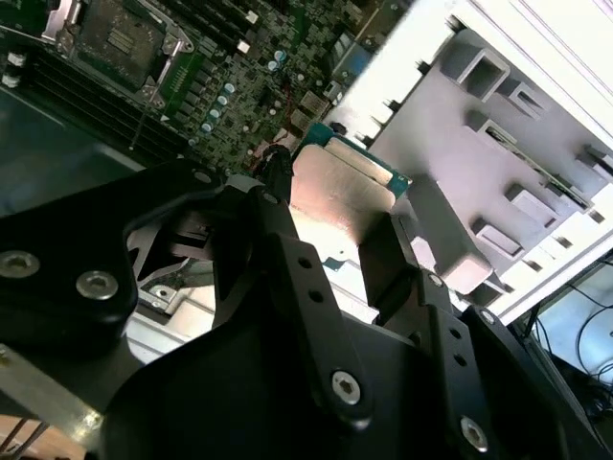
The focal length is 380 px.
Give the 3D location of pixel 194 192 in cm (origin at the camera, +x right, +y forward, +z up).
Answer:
(-3.0, 10.2, 0.9)

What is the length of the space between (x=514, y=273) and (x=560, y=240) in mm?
60

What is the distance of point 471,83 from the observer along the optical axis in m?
0.316

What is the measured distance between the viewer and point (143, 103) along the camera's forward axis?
0.329 m

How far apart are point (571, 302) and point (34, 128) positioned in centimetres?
158.9

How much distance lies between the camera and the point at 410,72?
0.330 metres

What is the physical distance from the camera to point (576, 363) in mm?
1504

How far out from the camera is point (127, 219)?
8.3 cm

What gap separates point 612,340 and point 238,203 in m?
1.829

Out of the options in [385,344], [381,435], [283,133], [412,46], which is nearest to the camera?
[381,435]

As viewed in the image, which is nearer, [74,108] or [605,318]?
[74,108]

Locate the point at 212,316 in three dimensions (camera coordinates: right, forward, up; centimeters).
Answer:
(-6.2, 25.3, -6.0)

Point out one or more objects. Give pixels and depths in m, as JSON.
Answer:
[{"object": "socket", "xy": [120, 38], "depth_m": 0.304}, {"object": "cpu", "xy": [341, 192], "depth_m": 0.151}]

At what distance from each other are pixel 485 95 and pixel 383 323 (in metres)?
0.247

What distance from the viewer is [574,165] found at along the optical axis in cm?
36.1

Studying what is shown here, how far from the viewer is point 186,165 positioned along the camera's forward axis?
0.111 metres

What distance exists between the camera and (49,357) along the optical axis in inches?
2.41

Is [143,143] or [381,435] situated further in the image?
[143,143]
